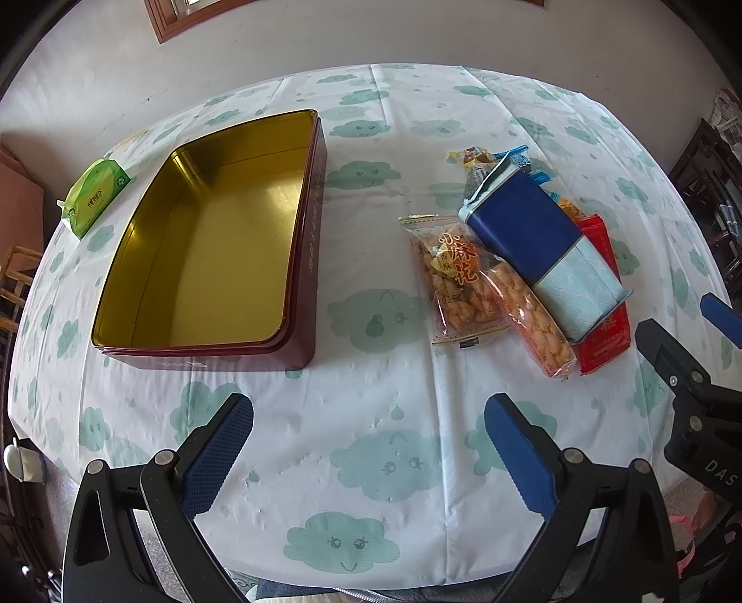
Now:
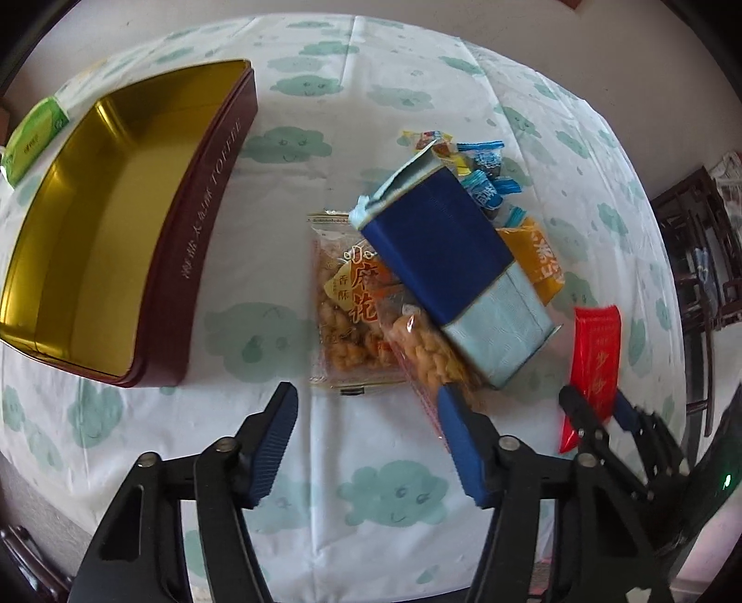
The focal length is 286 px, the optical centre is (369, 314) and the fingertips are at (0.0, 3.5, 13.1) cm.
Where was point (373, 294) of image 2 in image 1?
[468, 262]
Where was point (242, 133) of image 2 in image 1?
[323, 168]
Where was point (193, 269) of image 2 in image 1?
[313, 267]
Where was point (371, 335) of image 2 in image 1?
[475, 293]
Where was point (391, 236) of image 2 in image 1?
[487, 223]
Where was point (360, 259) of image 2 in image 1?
[452, 241]
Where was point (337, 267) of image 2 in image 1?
[436, 249]
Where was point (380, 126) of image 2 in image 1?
[430, 152]
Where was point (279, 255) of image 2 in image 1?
[384, 253]
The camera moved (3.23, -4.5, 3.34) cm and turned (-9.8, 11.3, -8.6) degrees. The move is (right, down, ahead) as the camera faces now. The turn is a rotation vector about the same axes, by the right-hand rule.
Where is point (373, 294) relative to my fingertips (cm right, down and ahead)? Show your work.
In image 1: (468, 262)
Lens distortion: small
Corrected for the turn = (468, 262) rotated by (9.8, -11.3, 8.6) degrees = (421, 225)
Parallax in y = 225 − 294 = -69 px
Pixels from centre = 225 − 314 = -89 px
Depth = (focal length × move down − pixels from centre × move ahead) ÷ parallax = (286 × (-4.5) − (-89) × 3.34) ÷ (-69) = (-1287 − (-297.26)) ÷ (-69) = -989.74 ÷ (-69) = 14.3 cm
Right of the camera = (x − centre x) × depth ÷ focal length = (373 − 369) × 14.3 ÷ 286 = 0.2 cm
Down from the camera = (y − centre y) × depth ÷ focal length = (294 − 314) × 14.3 ÷ 286 = -1.0 cm
From the fingertips = (right, down, depth) − fingertips = (0.2, -1.0, 14.3) − (0.0, 3.5, 13.1) = (0.2, -4.5, 1.2) cm
If I closed now, would that point be between the fingertips? no
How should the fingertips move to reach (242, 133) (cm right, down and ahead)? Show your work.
In image 1: (323, 168)
Lens distortion: too large to triangulate
Estimated depth ≈ 16.6 cm
Right of the camera ≈ -9.5 cm
Down from the camera ≈ -13.5 cm
From the fingertips = (right, down, depth) − fingertips = (-9.5, -13.5, 16.6) − (0.0, 3.5, 13.1) = (-9.5, -17.0, 3.5) cm
If I closed now, would that point be between the fingertips? no
